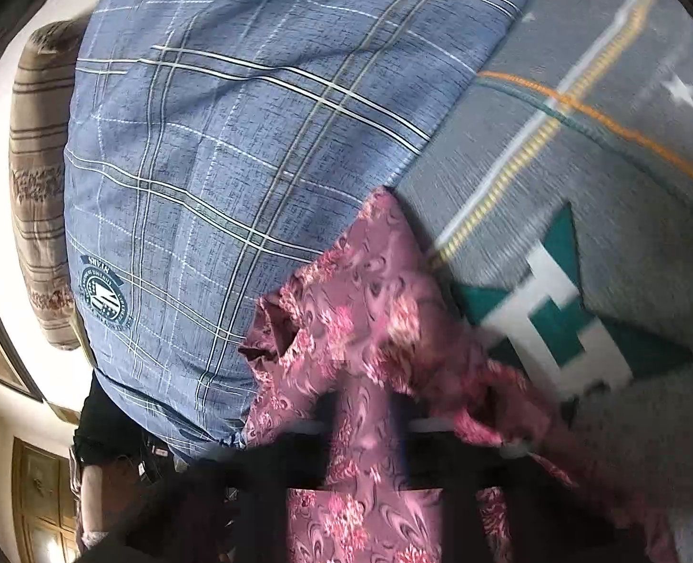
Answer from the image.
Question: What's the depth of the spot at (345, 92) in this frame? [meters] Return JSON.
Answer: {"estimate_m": 0.185}

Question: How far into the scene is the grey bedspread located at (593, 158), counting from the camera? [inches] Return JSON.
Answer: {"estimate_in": 2.8}

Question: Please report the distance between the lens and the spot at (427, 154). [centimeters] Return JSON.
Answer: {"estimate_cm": 19.1}

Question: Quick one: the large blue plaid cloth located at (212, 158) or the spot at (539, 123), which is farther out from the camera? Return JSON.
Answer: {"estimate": "large blue plaid cloth located at (212, 158)"}

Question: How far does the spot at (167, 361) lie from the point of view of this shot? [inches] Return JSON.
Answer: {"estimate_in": 15.7}

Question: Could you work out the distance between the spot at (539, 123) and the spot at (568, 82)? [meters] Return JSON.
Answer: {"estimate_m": 0.029}

